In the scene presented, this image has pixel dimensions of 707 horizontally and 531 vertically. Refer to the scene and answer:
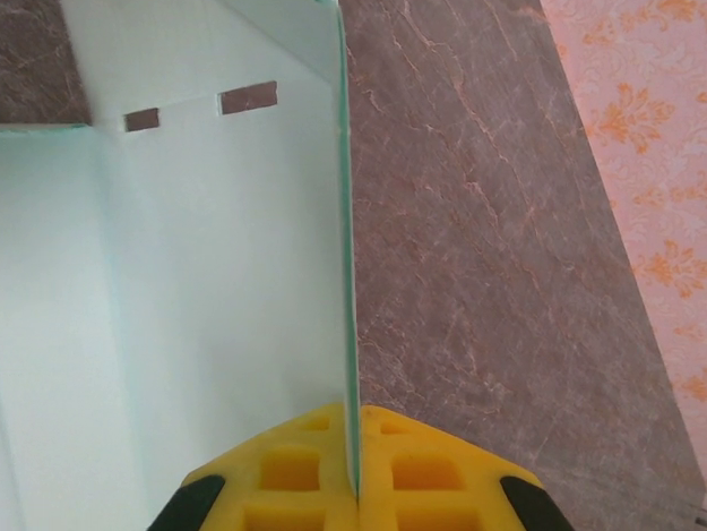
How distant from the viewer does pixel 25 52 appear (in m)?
0.168

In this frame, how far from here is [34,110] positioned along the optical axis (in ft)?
0.555

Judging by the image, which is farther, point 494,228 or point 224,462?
point 494,228

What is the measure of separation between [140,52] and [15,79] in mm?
50

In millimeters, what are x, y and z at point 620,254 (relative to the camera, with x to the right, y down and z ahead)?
(250, -11, 407)

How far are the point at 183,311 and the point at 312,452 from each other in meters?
0.104

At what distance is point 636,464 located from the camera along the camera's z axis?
41.4cm

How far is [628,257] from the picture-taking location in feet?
1.366

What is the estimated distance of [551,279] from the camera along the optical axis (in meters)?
0.345

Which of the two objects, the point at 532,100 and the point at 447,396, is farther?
the point at 532,100

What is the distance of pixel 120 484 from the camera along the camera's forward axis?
0.534 ft

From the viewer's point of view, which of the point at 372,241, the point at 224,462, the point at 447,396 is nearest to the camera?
the point at 224,462

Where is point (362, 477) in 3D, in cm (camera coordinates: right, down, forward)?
(0.1, 3.0, 6.3)

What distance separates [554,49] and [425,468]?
1.266 feet

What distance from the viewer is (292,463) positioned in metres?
0.072

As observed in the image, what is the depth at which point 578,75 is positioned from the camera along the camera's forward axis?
14.24 inches

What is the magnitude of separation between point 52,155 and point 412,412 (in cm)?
22.0

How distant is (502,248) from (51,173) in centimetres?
26.7

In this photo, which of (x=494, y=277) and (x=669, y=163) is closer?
(x=494, y=277)

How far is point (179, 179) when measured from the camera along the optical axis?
0.161 metres

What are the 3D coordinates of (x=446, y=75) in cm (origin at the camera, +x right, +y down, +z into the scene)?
(6.1, -12.5, 28.7)

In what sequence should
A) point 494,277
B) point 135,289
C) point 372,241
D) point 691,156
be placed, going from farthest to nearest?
point 691,156
point 494,277
point 372,241
point 135,289

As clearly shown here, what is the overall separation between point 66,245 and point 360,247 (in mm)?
140
